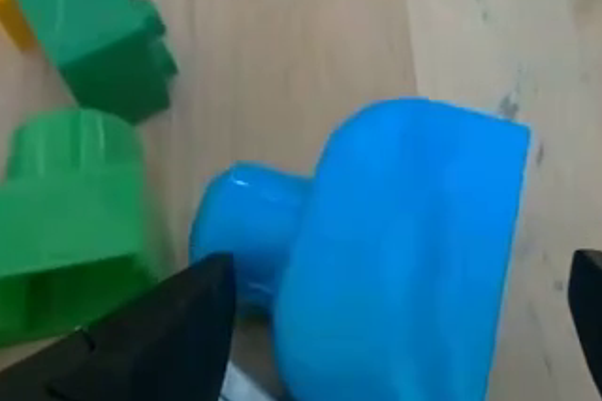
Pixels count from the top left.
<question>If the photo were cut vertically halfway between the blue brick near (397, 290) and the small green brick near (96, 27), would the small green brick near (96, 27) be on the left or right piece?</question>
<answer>left</answer>
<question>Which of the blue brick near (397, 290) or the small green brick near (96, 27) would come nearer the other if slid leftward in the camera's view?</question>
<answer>the blue brick</answer>
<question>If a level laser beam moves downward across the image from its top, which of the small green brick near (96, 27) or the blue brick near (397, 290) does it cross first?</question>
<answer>the small green brick</answer>
